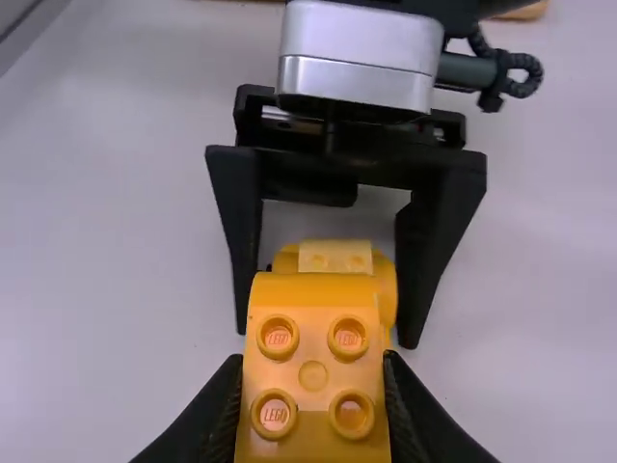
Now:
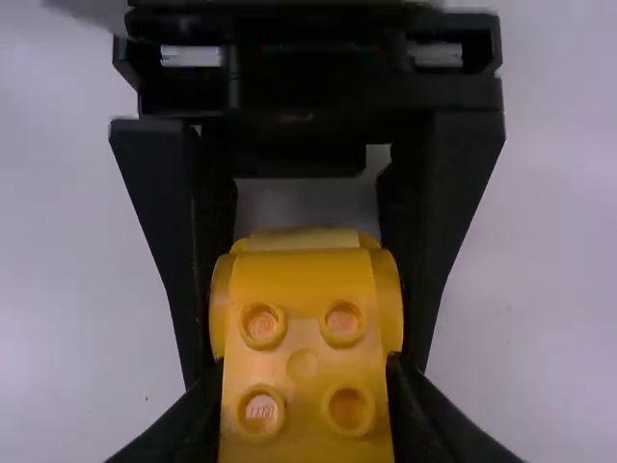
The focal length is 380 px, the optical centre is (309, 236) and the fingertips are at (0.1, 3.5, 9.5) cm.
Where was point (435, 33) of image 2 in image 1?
[427, 120]
